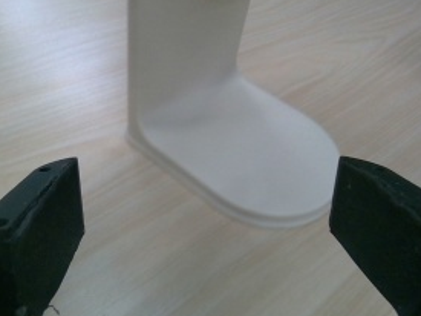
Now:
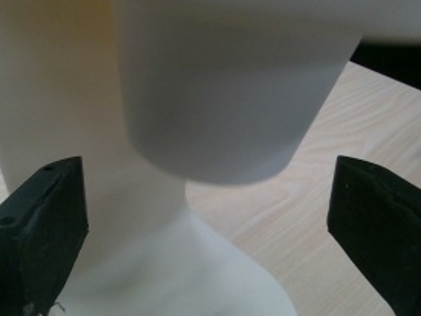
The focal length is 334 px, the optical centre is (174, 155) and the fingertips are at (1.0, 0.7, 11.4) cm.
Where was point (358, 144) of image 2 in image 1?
[381, 39]
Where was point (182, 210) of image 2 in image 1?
[234, 74]
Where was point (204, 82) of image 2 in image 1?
out of view
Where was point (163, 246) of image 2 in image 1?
[219, 100]
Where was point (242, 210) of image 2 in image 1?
[283, 81]
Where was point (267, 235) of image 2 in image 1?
[305, 98]
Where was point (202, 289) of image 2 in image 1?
[262, 139]
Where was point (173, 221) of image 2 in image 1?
[226, 81]
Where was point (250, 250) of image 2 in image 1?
[296, 105]
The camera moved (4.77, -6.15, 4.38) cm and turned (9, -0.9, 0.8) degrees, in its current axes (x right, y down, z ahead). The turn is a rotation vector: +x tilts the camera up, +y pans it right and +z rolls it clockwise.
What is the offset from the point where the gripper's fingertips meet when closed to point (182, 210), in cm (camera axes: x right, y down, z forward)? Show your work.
Same point in image 1: (234, 74)
Lens distortion: small
With the camera's turn undone = (234, 74) rotated by (-9, 0.9, -0.8) degrees = (237, 127)
Parallax in y = 127 - 210 = -83 px
Pixels from centre = 127 - 155 = -28 px
Depth = (focal length * move down - pixels from centre * move ahead) / parallax = (334 * (-6.15) - (-28) * 4.38) / (-83) = (-2054.1 - (-122.64)) / (-83) = -1931.46 / (-83) = 23.3 cm
Right of the camera = (x - centre x) * depth / focal length = (182 - 174) * 23.3 / 334 = 0.6 cm
Down from the camera = (y - centre y) * depth / focal length = (210 - 155) * 23.3 / 334 = 3.8 cm
From the fingertips = (right, down, depth) - fingertips = (0.6, 3.8, 23.3) - (1.0, 0.7, 11.4) = (-0.4, 3.1, 11.9) cm
Would the fingertips close on that exact spot? no
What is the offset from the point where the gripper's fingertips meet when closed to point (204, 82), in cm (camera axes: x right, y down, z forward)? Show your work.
Same point in image 1: out of view, so can't triangulate
Depth by eye ~ 8.4 cm
Right of the camera = (x - centre x) * depth / focal length = (204 - 174) * 8.4 / 334 = 0.8 cm
Down from the camera = (y - centre y) * depth / focal length = (82 - 155) * 8.4 / 334 = -1.8 cm
From the fingertips = (right, down, depth) - fingertips = (0.8, -1.8, 8.4) - (1.0, 0.7, 11.4) = (-0.2, -2.5, -3.0) cm
Would the fingertips close on that exact spot? no
